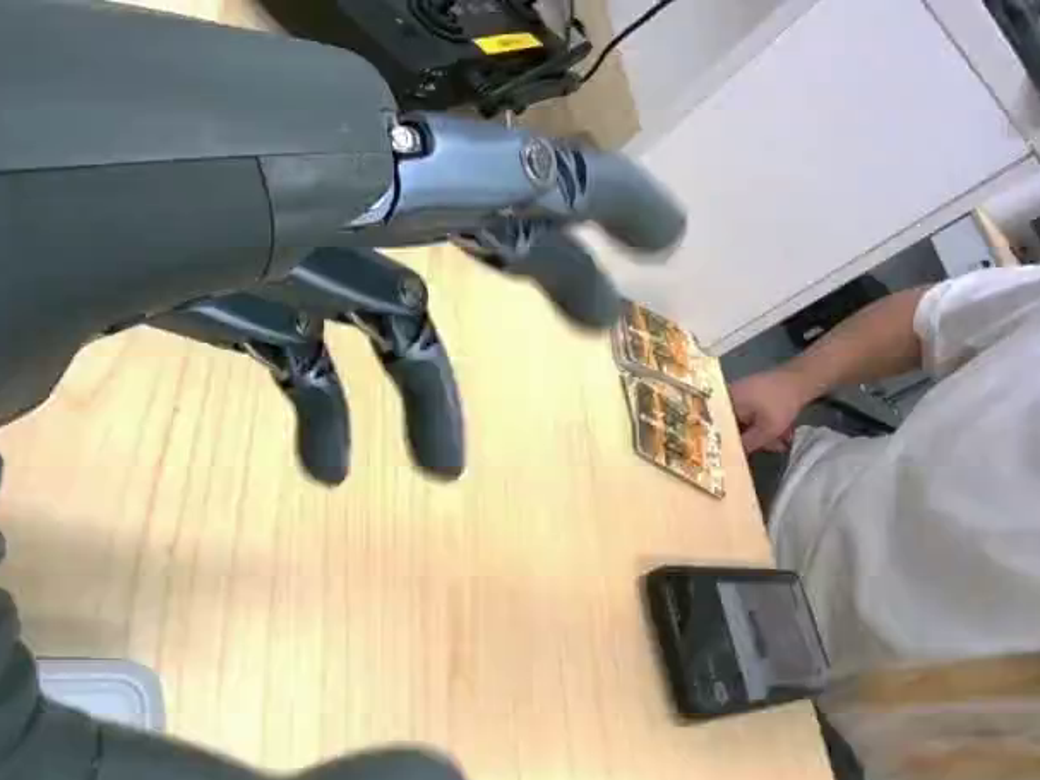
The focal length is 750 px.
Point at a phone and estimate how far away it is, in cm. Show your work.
Pixel: (741, 640)
Edges: (719, 565), (755, 710)
Apparent span = sqrt((755 - 719)^2 + (710 - 565)^2) = 149 px
Physical span ≈ 7.8 cm
Depth = focal length * physical span / apparent span = 750 * 7.8 / 149 = 39.3 cm
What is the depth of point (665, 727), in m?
0.363
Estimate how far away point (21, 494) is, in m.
0.219
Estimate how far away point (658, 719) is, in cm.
36.4
